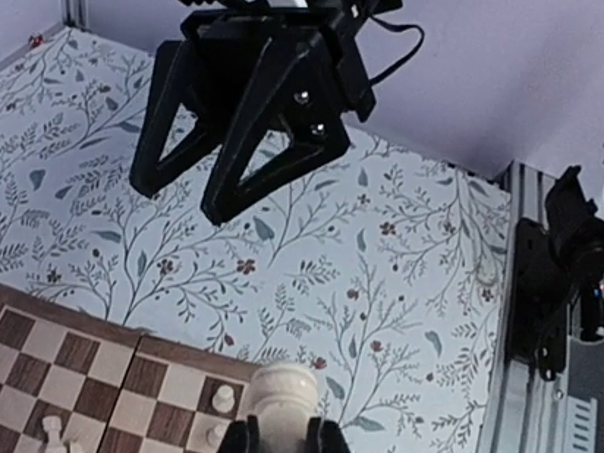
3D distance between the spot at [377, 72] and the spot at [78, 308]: 47.3 cm
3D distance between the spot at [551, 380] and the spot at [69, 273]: 47.1 cm
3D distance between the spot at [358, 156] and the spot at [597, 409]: 39.9 cm
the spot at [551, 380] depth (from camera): 43.9 cm
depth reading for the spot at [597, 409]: 42.6 cm
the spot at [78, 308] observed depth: 40.3 cm
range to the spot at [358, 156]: 60.1 cm
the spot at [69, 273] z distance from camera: 42.2 cm
